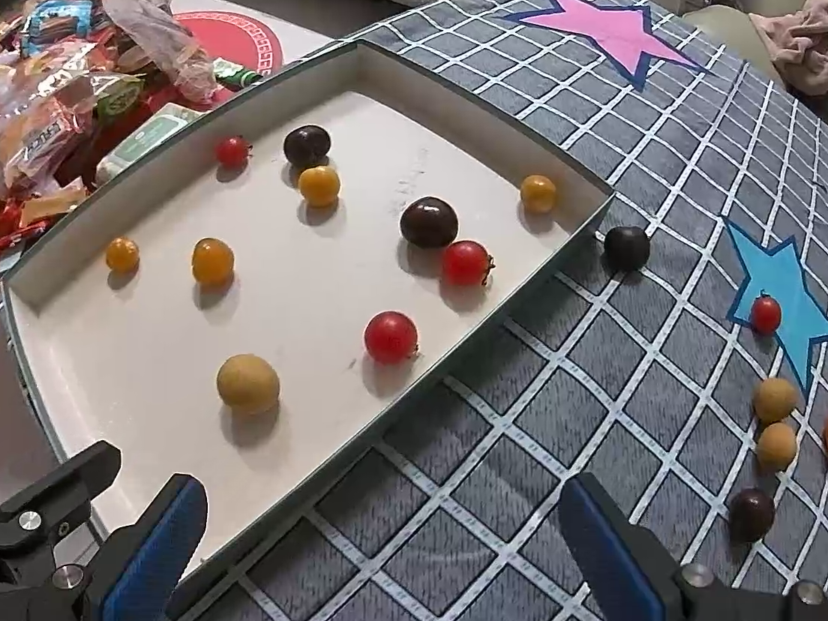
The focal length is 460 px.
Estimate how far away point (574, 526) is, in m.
0.10
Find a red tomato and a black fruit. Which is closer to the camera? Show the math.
Red tomato: at (390, 337), depth ≈ 19.4 cm
Black fruit: at (427, 221), depth ≈ 21.7 cm
Compare the depths: 19.4 < 21.7
Closer to the camera: red tomato
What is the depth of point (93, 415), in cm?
20.4
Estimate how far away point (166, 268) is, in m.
0.23
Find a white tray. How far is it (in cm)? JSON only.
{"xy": [119, 364], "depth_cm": 21.4}
